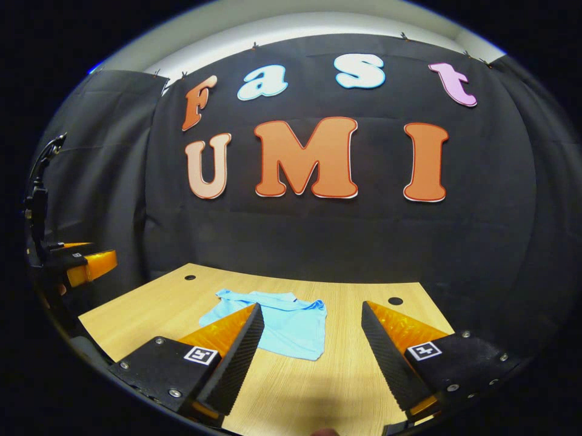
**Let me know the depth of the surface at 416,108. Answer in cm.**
Around 43.9 centimeters

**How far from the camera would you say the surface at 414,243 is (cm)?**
Around 58.1 centimeters

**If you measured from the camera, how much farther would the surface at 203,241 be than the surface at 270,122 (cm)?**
Around 24.1 centimeters

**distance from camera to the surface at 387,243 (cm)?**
Around 61.3 centimeters

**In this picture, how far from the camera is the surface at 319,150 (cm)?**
Around 58.3 centimeters

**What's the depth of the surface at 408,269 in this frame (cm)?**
Around 61.8 centimeters

